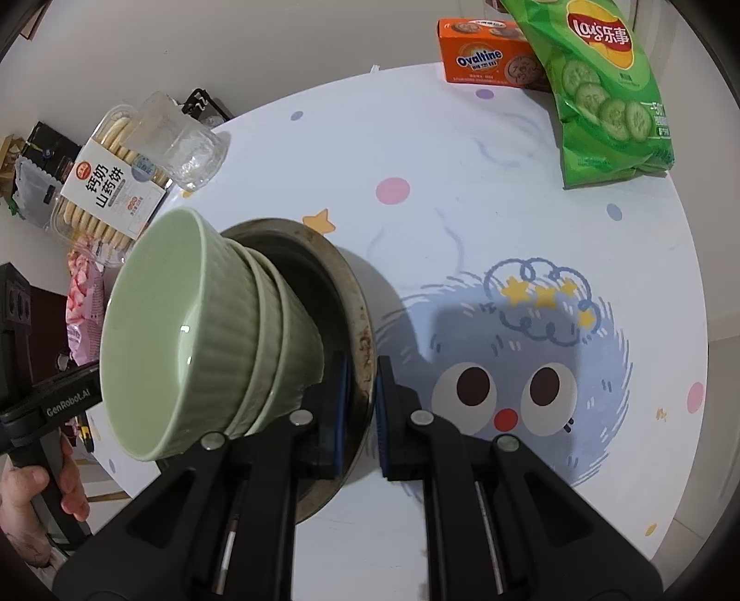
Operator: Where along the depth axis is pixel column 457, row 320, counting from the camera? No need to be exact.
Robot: The camera is 0.16 m from pixel column 457, row 320.
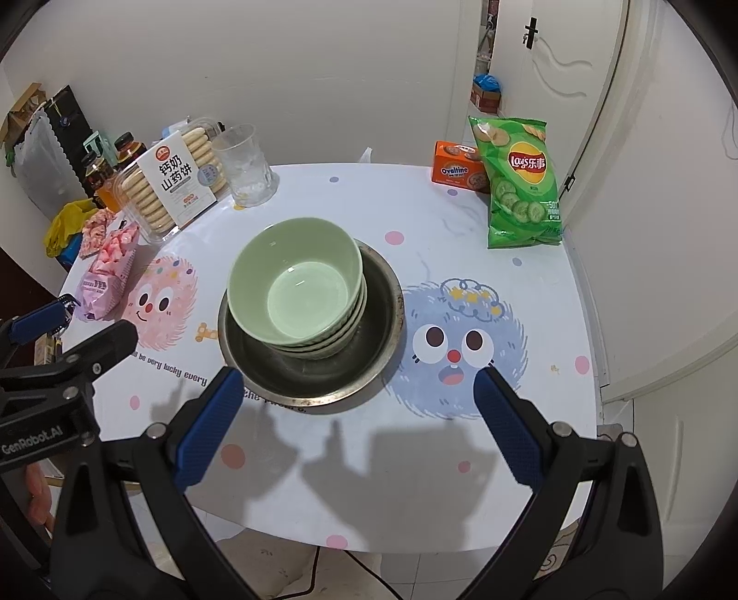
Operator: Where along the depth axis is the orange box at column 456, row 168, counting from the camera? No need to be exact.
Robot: The camera is 0.38 m from the orange box at column 456, row 168.
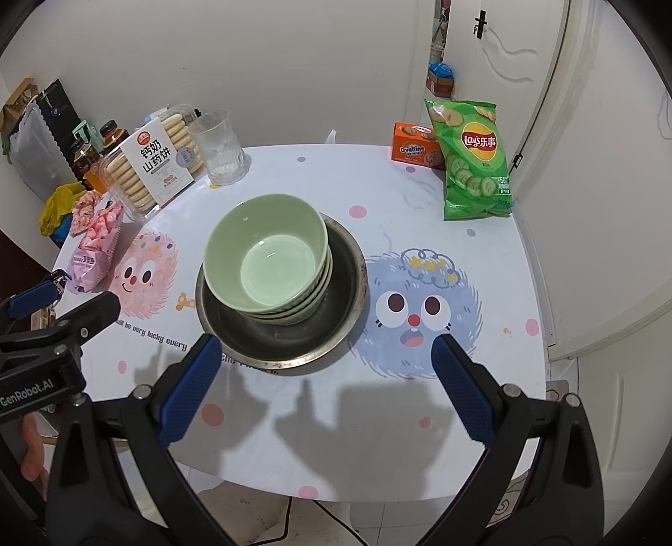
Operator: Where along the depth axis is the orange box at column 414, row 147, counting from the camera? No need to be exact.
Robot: The camera is 0.37 m from the orange box at column 414, row 147.
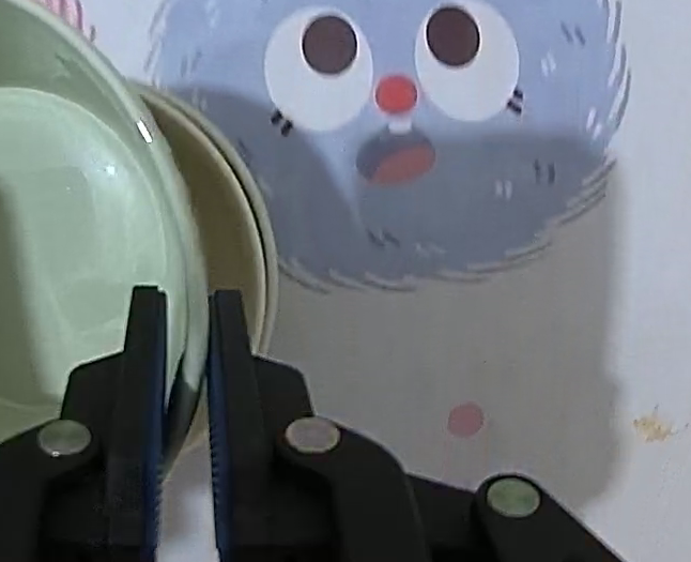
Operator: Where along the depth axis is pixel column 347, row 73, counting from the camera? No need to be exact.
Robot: The camera is 0.22 m from pixel column 347, row 73.
